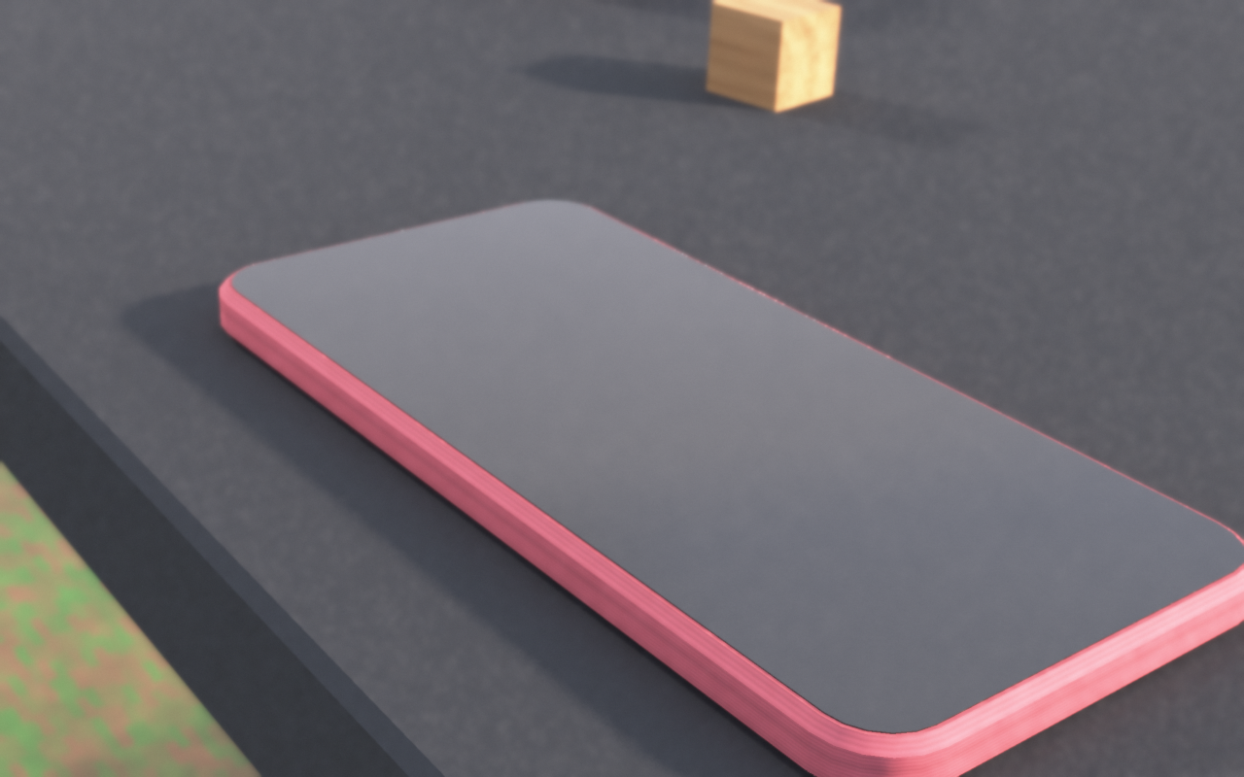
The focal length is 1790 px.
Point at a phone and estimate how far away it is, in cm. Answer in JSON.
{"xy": [747, 485], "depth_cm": 23.3}
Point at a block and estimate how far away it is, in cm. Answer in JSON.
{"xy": [773, 50], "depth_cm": 40.0}
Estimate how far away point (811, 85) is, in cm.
41.1
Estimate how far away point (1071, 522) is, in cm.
22.8
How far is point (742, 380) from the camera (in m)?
0.261
